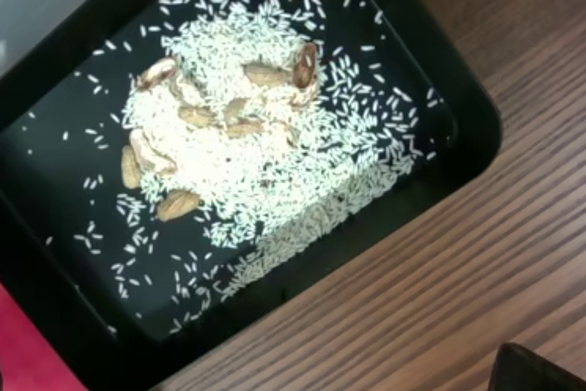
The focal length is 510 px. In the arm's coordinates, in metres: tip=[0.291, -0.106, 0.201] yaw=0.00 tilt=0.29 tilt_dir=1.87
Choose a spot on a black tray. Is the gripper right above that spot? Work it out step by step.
Black tray: pixel (16, 202)
Spot straight below the gripper: (277, 184)
Error right in the image ≈ -0.164 m
Error up in the image ≈ -0.015 m
Image right, in the arm's axes = (cos(yaw), sin(yaw)) = (cos(0.00), sin(0.00)) = (1.000, 0.000)
Image up, in the arm's axes = (-sin(yaw), cos(yaw)) = (0.000, 1.000)
Move = error right × image right + error up × image up = -0.164 × (1.000, 0.000) + (-0.015) × (0.000, 1.000) = (-0.164, -0.015) m
Goal = tip + move = (0.291, -0.106) + (-0.164, -0.015) = (0.127, -0.121) m
Length of the move = √((-0.164)² + (-0.015)²) = 0.165 m
Lined up (within 0.02 m)? 0.165 ≥ 0.02, so no
